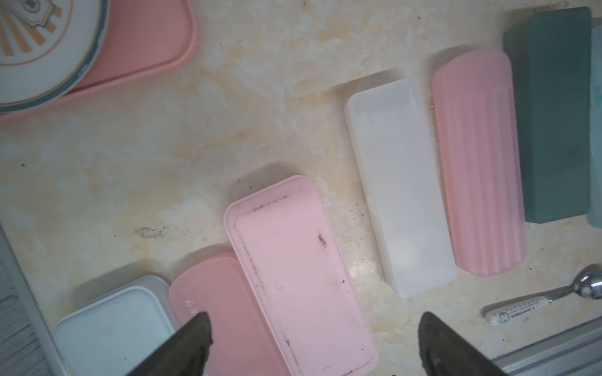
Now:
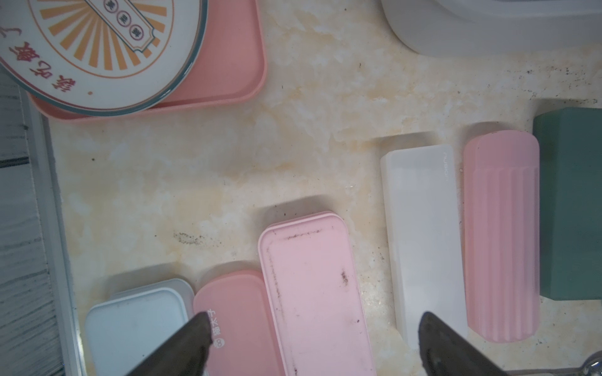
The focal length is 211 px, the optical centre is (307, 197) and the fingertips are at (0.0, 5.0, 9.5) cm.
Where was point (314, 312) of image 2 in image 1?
[296, 281]
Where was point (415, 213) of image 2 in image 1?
[387, 159]
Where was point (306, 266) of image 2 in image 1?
[279, 236]
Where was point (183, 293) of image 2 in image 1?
[156, 289]
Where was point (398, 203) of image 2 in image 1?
[369, 152]
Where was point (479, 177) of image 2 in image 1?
[451, 109]
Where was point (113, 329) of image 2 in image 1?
[87, 339]
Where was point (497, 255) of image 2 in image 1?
[478, 190]
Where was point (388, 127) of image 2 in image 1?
[347, 72]
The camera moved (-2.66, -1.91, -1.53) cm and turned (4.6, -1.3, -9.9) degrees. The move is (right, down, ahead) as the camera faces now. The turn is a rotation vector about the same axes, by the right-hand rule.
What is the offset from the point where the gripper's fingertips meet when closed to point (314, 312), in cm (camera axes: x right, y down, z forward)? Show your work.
Same point in image 1: (296, 281)
Lens distortion: small
Corrected for the turn = (296, 281) rotated by (-4.6, 1.3, 9.9) degrees = (284, 298)
Parallax in x = 284 - 314 = -30 px
Pixels from centre = 284 - 307 = -23 px
Depth = (focal length × move right - pixels from centre × move ahead) / parallax = (211 × (-2.66) - (-23) × (-1.53)) / (-30) = (-561.26 - 35.19) / (-30) = -596.45 / (-30) = 19.9 cm
Right of the camera ≈ 0.6 cm
Down from the camera ≈ 10.2 cm
Offset = (right, down, depth) - fingertips = (0.6, 10.2, 19.9) - (0.0, 5.0, 9.5) = (0.6, 5.2, 10.4) cm
Would the fingertips close on that exact spot? no
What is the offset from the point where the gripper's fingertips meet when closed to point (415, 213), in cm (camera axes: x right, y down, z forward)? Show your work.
Same point in image 1: (387, 159)
Lens distortion: small, but non-square pixels can throw off triangulation
Depth ≈ 22.2 cm
Right of the camera ≈ 11.3 cm
Down from the camera ≈ 1.5 cm
Offset = (right, down, depth) - fingertips = (11.3, 1.5, 22.2) - (0.0, 5.0, 9.5) = (11.3, -3.5, 12.7) cm
Would the fingertips close on that exact spot? no
